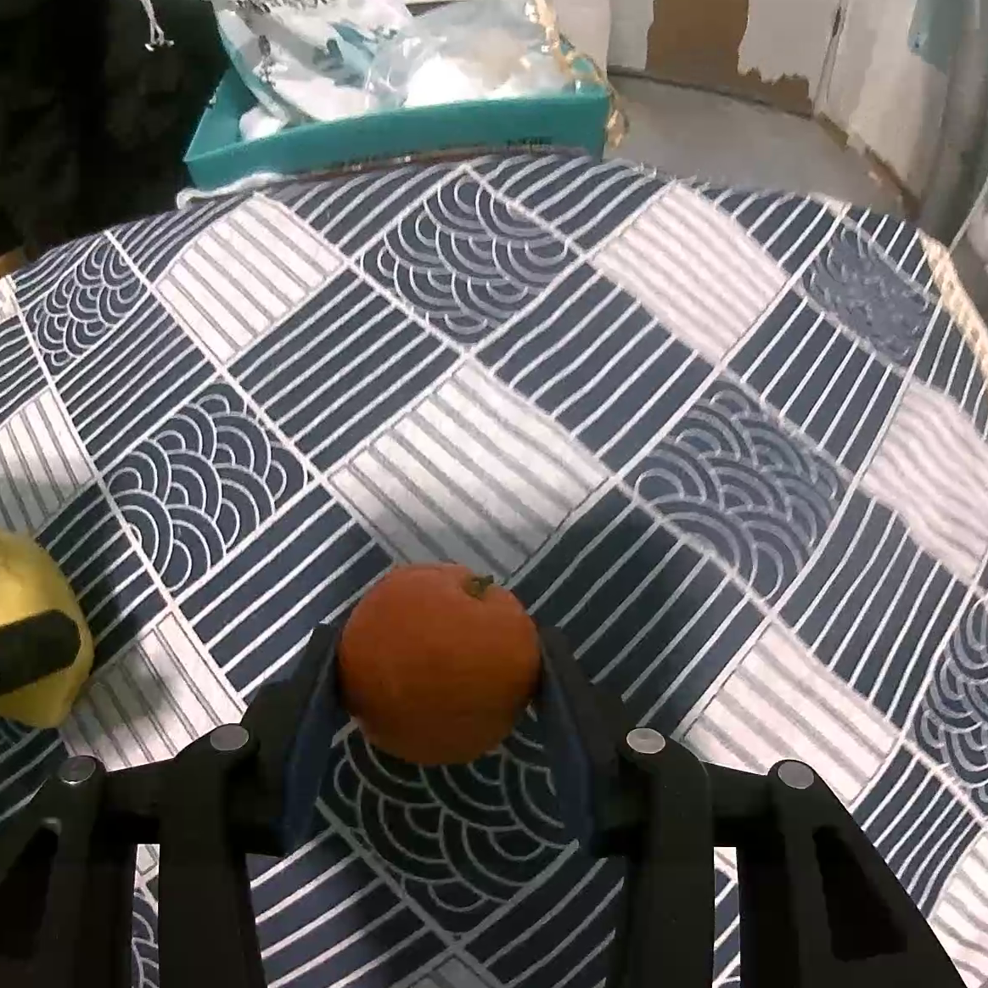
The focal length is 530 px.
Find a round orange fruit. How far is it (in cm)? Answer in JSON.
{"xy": [438, 652], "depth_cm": 9.8}
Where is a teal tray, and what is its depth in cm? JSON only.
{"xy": [569, 120], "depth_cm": 32.2}
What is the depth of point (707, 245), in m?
0.197
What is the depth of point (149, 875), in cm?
12.8
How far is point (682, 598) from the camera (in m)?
0.155
